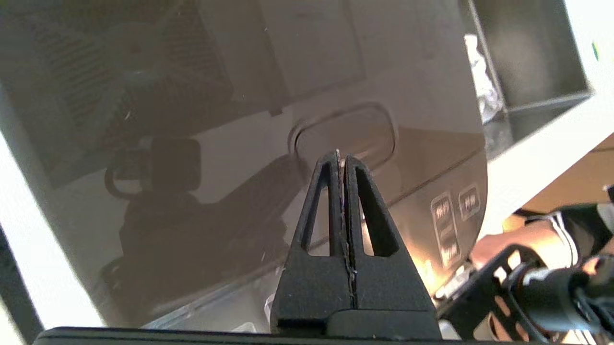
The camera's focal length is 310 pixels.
Please tell me whether the spot at pixel (167,256) or the spot at pixel (422,225) is farther from the camera. Answer in a sentence.
Of the spot at pixel (167,256) and the spot at pixel (422,225), the one with the larger depth is the spot at pixel (422,225).
Quick check: how far is the spot at pixel (422,225) from the spot at pixel (430,233), in centimetres? Answer in a sentence.
Measured in 3D, the distance from the spot at pixel (422,225) to the spot at pixel (430,233) is 0.8 centimetres.
What's the z-distance of the spot at pixel (430,233) from the camera, in centimetres? Answer in a sentence.
The distance from the camera to the spot at pixel (430,233) is 18.3 centimetres.
